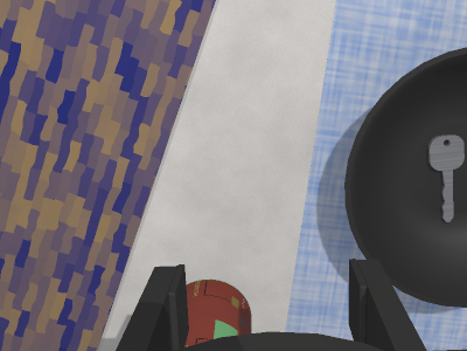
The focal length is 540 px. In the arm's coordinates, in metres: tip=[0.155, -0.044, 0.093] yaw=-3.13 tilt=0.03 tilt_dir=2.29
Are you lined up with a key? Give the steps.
Key: at (446, 164)
Spot straight below the gripper: (259, 164)
Offset right in the picture ≈ 0.109 m
Offset up in the picture ≈ -0.001 m
Picture right, in the arm's axes = (cos(yaw), sin(yaw)) = (cos(-3.13), sin(-3.13)) = (-1.000, -0.012)
Picture up, in the arm's axes = (-sin(yaw), cos(yaw)) = (0.012, -1.000)
Move = offset right * picture right + offset up * picture up = 0.109 * (-1.000, -0.012) + (-0.001) * (0.012, -1.000) = (-0.109, 0.000) m
Target = tip + move = (0.155, -0.044) + (-0.109, 0.000) = (0.046, -0.044) m
Length of the move = sqrt((-0.109)^2 + 0.000^2) = 0.109 m
Lined up (within 0.02 m)? 0.109 >= 0.02, so no
